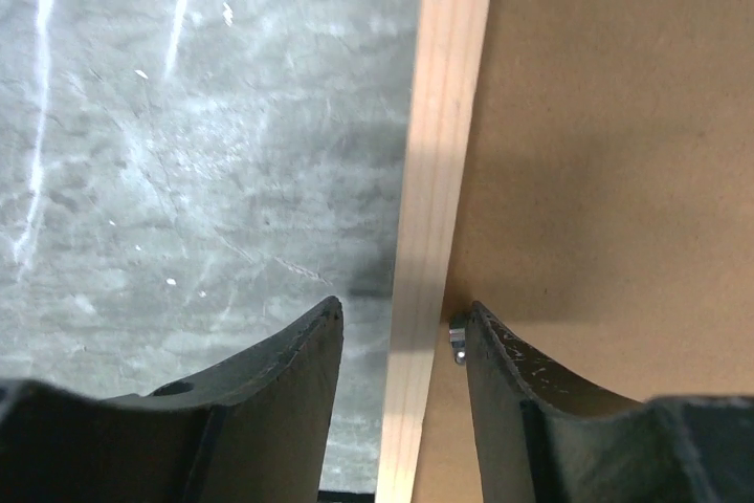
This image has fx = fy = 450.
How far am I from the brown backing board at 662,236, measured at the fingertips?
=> 8.7 cm
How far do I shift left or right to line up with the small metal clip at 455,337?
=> Right by 1.8 cm
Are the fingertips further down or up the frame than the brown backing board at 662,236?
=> Down
